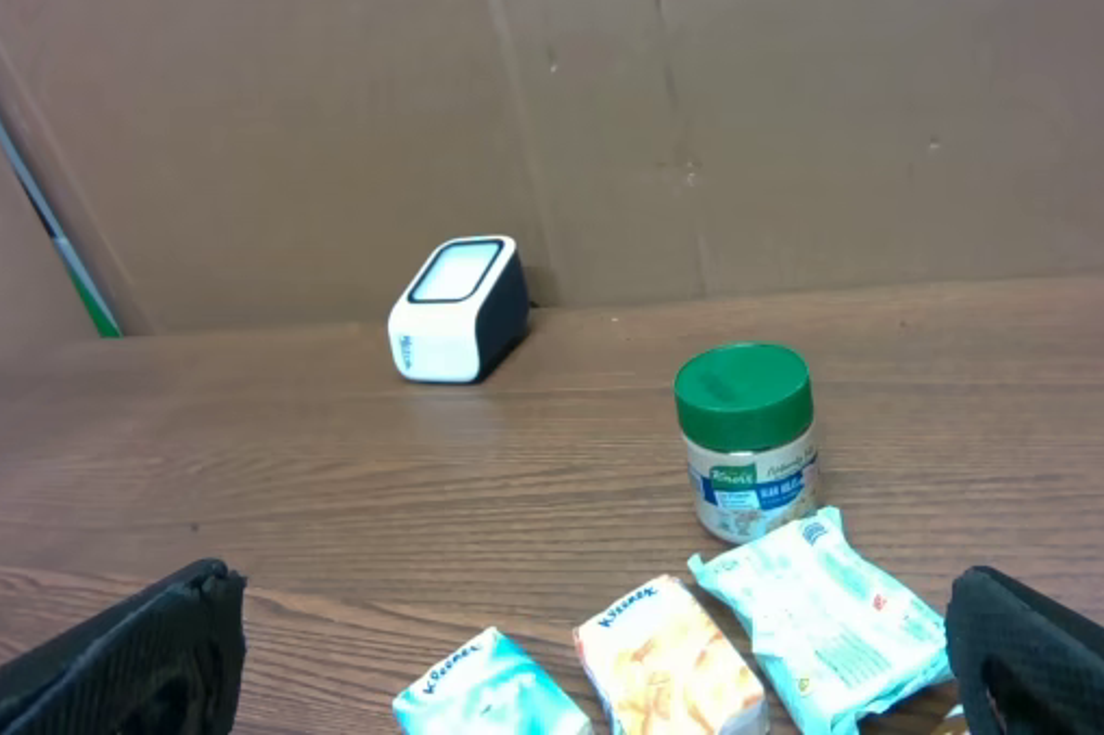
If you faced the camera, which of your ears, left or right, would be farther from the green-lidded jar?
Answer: Right.
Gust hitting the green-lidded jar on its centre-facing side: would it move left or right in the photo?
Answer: Right.
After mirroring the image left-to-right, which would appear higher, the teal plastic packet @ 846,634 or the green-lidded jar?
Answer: The green-lidded jar.
